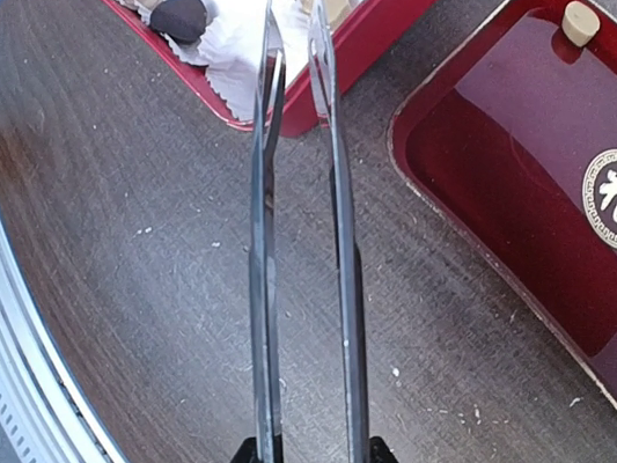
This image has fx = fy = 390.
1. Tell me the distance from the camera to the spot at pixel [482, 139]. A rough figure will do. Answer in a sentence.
Looking through the camera, the spot at pixel [482, 139] is about 19 centimetres away.
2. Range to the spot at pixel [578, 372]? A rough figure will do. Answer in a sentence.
Looking through the camera, the spot at pixel [578, 372] is about 16 centimetres away.
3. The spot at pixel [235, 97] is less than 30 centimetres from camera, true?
yes
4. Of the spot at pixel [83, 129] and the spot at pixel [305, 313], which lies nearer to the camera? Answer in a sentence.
The spot at pixel [83, 129] and the spot at pixel [305, 313] differ in depth, and the closer of them is the spot at pixel [305, 313].
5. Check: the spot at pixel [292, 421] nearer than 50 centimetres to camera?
yes
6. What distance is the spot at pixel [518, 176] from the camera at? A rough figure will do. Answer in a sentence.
The depth of the spot at pixel [518, 176] is 18 centimetres.
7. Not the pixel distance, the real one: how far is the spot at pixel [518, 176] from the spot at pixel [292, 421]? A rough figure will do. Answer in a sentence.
The spot at pixel [518, 176] and the spot at pixel [292, 421] sit about 18 centimetres from each other.
